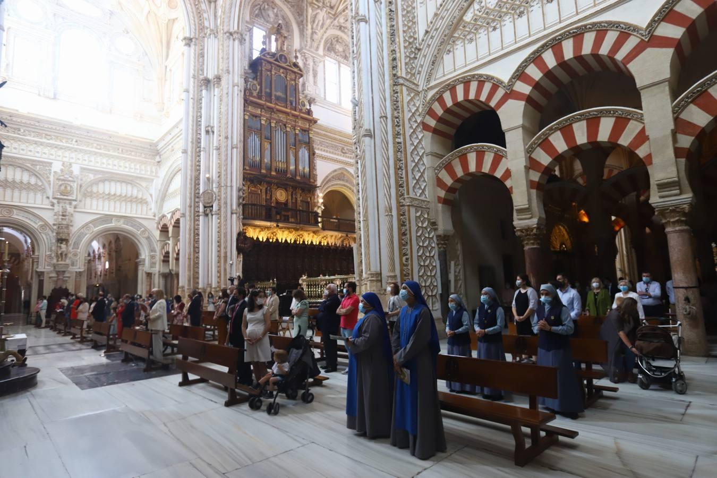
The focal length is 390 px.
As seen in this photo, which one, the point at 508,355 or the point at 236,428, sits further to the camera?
the point at 508,355

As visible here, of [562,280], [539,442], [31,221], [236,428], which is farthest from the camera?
[31,221]

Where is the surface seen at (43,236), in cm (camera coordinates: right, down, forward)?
(-1462, -14, 1825)

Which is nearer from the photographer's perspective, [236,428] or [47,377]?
[236,428]

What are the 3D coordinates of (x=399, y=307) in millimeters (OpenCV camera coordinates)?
(692, 1156, 6602)

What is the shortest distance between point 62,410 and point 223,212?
10986 millimetres

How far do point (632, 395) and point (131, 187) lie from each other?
77.1 ft

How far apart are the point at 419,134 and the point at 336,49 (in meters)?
14.5

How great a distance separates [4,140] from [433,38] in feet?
63.6

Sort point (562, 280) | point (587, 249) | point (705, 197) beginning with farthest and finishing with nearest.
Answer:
point (587, 249)
point (705, 197)
point (562, 280)

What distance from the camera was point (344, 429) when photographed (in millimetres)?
3811

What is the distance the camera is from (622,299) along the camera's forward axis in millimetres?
5336

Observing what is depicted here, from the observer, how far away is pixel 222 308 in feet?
25.3

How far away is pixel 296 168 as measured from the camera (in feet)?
59.4

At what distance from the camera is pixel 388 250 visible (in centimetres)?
930

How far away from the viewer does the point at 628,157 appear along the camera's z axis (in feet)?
43.3

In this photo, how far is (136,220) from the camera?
21234mm

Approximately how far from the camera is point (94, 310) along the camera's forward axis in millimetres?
11812

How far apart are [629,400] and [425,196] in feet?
21.5

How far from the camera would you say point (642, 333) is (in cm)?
480

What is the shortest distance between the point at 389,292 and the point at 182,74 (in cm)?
1980

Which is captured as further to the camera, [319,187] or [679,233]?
[319,187]

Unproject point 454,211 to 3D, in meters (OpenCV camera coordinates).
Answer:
(2.71, -0.79, 11.09)
